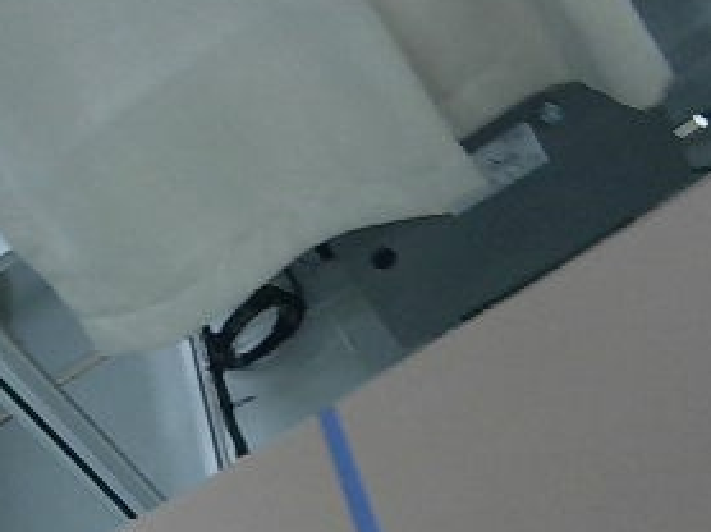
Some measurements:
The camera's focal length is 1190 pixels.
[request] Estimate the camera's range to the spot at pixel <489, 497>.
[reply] About 0.515 m.
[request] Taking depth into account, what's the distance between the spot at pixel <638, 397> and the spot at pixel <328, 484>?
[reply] About 0.151 m.
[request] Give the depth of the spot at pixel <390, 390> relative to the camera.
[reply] About 0.595 m.
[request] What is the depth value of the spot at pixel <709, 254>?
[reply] About 0.549 m.
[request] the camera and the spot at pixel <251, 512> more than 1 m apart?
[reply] No.
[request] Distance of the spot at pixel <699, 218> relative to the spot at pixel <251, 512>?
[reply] About 0.254 m.
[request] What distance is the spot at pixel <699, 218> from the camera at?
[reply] About 0.567 m.
